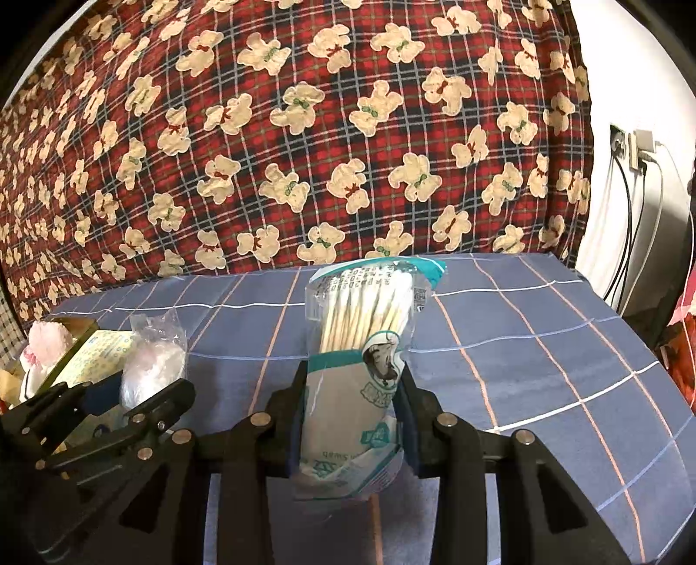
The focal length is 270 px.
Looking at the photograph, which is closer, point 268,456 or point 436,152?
point 268,456

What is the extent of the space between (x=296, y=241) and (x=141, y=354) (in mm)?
297

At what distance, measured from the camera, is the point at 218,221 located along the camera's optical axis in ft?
1.18

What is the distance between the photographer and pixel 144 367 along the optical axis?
0.406 feet

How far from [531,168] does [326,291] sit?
0.42 metres

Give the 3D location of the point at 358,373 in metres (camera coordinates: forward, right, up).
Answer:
(0.088, 0.003, -0.025)

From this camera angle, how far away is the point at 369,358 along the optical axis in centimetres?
9.2

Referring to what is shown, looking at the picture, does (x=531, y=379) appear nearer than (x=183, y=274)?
Yes

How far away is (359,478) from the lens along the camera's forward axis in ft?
0.25

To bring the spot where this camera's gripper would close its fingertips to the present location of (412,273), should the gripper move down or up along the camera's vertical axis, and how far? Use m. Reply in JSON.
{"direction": "up", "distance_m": 0.047}

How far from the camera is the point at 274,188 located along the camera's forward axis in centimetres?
34.5

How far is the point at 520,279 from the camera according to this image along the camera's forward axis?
321 mm

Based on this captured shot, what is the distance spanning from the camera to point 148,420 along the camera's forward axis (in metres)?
0.08

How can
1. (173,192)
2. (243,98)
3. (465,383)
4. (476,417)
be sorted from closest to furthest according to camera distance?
(476,417), (465,383), (243,98), (173,192)

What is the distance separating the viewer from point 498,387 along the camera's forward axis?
0.18 meters

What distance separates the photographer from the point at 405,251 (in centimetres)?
40.5

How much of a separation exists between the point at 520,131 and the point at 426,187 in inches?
7.63

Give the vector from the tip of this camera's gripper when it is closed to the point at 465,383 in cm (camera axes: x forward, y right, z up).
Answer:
(6.2, 9.0, -3.1)

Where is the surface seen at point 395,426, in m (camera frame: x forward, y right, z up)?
(0.085, 0.015, -0.045)

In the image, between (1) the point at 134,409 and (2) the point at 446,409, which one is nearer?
(1) the point at 134,409

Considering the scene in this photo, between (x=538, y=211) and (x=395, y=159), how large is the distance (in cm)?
26.8

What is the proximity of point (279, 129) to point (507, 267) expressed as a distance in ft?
1.25

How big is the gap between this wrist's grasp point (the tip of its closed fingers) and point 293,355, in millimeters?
122

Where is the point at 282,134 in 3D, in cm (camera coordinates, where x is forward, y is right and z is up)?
(29.9, -9.1, 22.0)

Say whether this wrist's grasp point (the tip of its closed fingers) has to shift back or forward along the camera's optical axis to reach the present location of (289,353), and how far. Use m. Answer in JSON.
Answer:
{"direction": "forward", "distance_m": 0.111}

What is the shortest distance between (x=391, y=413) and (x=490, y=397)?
13.2cm

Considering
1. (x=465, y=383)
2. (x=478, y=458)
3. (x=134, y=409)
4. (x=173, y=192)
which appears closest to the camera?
(x=478, y=458)
